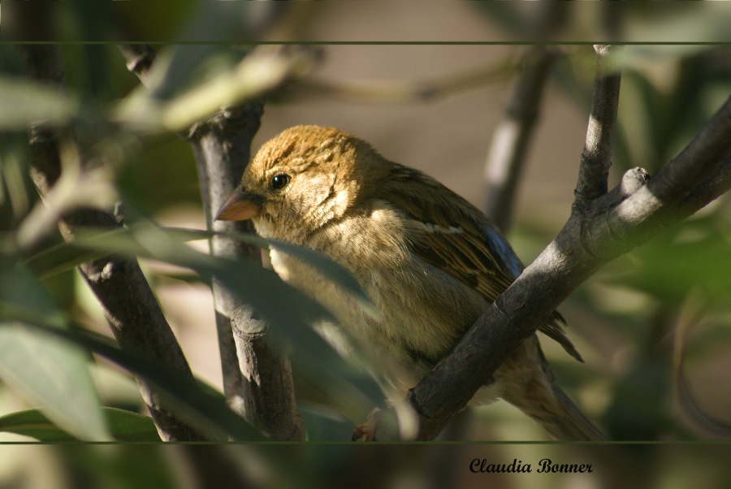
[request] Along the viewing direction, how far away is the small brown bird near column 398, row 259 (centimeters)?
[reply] 39.3 cm.
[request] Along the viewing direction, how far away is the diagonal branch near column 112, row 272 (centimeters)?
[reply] 29.9 cm.
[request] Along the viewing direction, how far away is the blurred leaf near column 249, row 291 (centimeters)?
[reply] 26.6 cm.
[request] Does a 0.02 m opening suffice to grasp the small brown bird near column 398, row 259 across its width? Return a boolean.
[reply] False
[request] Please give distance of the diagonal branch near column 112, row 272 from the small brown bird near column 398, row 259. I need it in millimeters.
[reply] That's roughly 118 mm.
